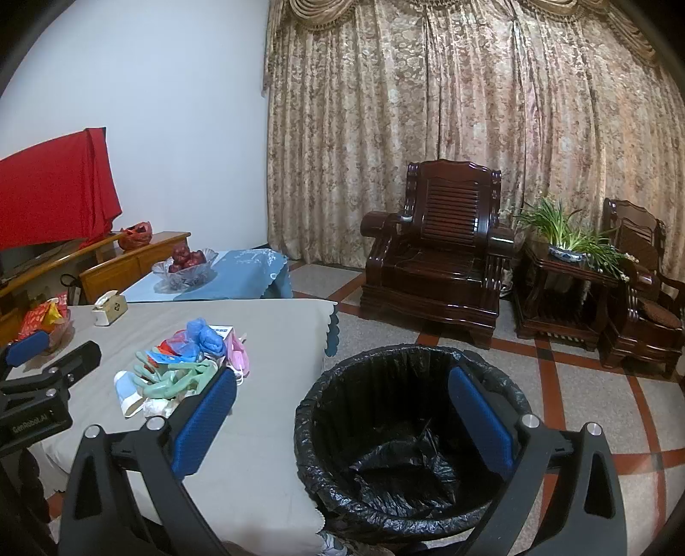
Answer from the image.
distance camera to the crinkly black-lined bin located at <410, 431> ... 46.0 cm.
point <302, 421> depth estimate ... 31.6 cm.
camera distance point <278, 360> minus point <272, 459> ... 19.9 cm.
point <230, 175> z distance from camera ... 216.1 cm.
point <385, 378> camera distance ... 45.0 cm.
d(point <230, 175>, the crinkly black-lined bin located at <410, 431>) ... 250.5 cm.
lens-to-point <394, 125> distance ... 179.8 cm.
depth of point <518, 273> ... 164.5 cm.
